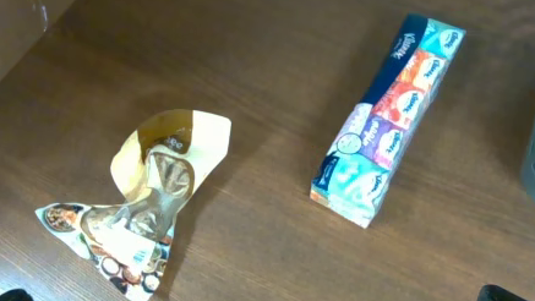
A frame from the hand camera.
Side to side, the width of the colourful tissue pack seen at column 360, row 164 is about 6 cm.
A string stretched from the colourful tissue pack seen at column 360, row 164 to the wrapper seen at column 118, row 236 would measure 26 cm.
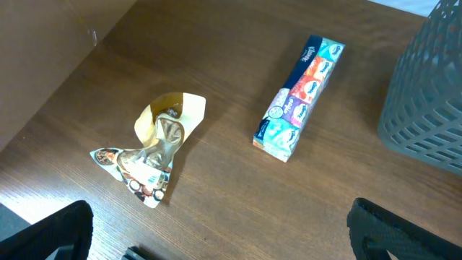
A string stretched from the colourful tissue pack seen at column 276, row 136 to the wrapper seen at column 140, row 167 would measure 24 cm.
